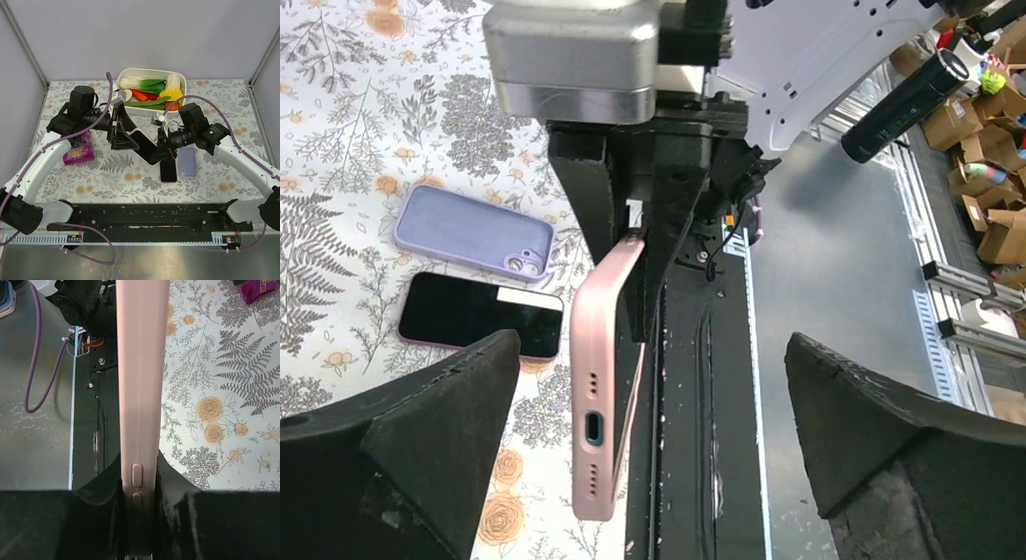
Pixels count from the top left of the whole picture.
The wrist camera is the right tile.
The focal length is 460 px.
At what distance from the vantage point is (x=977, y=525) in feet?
0.20

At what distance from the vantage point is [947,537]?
6.9 centimetres

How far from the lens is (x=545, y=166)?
55.3 centimetres

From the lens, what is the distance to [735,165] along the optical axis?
50.7cm

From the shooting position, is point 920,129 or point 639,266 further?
point 920,129

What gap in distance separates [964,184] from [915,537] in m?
3.23

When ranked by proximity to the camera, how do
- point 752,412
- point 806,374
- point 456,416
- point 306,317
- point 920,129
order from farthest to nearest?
point 920,129 → point 752,412 → point 306,317 → point 806,374 → point 456,416

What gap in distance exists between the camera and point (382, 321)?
40.5cm

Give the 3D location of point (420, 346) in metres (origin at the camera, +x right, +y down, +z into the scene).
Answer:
(-0.213, 0.057, 0.410)

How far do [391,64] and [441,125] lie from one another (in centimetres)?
9.5

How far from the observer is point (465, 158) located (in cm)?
51.1

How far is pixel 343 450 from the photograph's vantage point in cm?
6.6

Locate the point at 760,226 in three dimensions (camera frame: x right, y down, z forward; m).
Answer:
(0.155, -0.084, 0.664)

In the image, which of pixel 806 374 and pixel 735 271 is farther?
pixel 735 271

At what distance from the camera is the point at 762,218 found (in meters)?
0.68

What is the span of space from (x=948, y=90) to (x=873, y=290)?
33.6cm

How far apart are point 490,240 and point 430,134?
147 millimetres
